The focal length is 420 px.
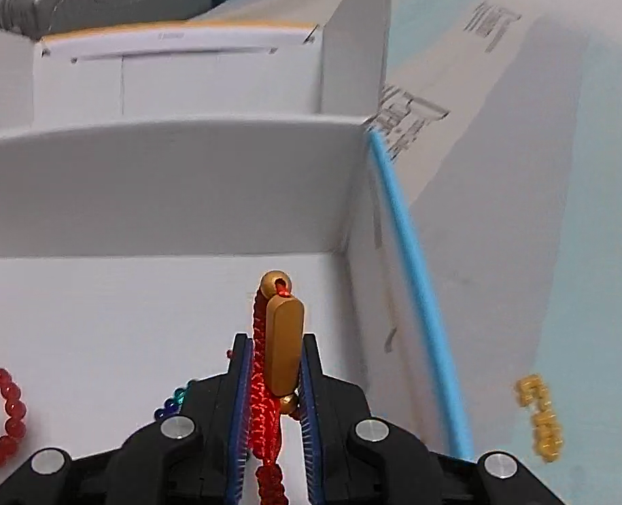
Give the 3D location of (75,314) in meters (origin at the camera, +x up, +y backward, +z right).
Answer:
(-0.046, -0.269, -0.171)

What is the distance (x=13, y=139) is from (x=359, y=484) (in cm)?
26.8

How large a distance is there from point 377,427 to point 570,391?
26.8 cm

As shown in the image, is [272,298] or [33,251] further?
[33,251]

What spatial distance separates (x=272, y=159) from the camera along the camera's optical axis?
250 mm

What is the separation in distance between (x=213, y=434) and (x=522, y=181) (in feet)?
1.482

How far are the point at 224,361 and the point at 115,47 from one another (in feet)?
1.205

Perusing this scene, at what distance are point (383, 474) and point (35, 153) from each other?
26.4cm

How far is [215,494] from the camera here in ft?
0.200

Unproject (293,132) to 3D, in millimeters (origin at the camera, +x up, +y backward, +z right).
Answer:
(70, -236, -10)

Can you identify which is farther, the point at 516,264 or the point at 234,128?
the point at 516,264

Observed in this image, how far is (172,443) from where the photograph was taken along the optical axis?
0.226ft

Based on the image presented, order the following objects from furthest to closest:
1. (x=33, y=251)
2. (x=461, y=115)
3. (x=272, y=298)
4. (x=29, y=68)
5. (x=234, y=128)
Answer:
1. (x=461, y=115)
2. (x=29, y=68)
3. (x=33, y=251)
4. (x=234, y=128)
5. (x=272, y=298)

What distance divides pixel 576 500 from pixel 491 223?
25.7 cm

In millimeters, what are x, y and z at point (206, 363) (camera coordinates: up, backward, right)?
(-72, -259, -66)

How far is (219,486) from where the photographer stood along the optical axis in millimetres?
63

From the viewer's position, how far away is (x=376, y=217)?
22.9 cm

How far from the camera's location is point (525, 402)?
25.2 cm

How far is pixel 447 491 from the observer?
0.217ft

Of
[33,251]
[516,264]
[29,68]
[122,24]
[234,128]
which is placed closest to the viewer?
[234,128]

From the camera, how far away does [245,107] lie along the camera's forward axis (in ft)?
1.440

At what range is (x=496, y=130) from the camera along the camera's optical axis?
19.71 inches

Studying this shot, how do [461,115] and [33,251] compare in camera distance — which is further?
[461,115]
